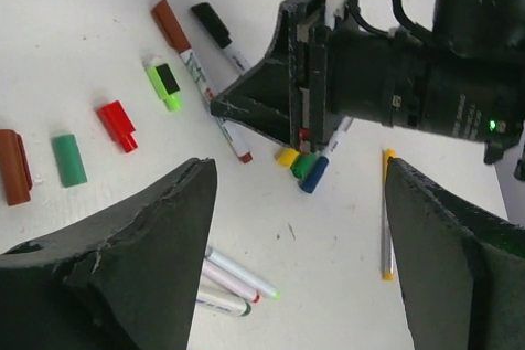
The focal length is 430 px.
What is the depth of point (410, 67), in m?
0.24
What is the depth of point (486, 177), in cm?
68.9
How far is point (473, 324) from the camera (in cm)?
7.1
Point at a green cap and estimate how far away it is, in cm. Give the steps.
Pixel: (68, 160)
Opposite edges: (62, 135), (75, 184)
Apparent size = √((75 − 62)² + (184 − 135)²) = 51 px
Real size ≈ 3.0 cm
Depth = focal length × real size / apparent size = 430 × 3.0 / 51 = 25.3 cm
